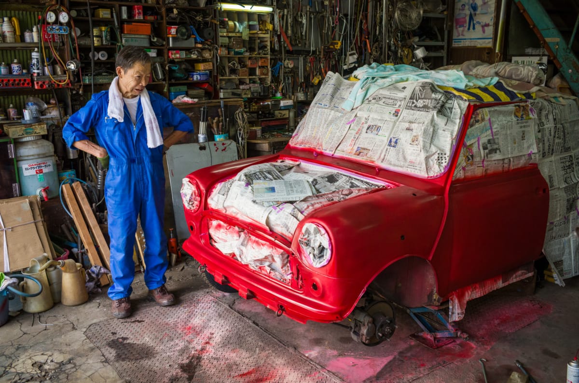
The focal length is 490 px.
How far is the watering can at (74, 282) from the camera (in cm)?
353.7
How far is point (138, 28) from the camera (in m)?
5.578
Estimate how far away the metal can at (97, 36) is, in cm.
531.2
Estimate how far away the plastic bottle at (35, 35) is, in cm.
483.6
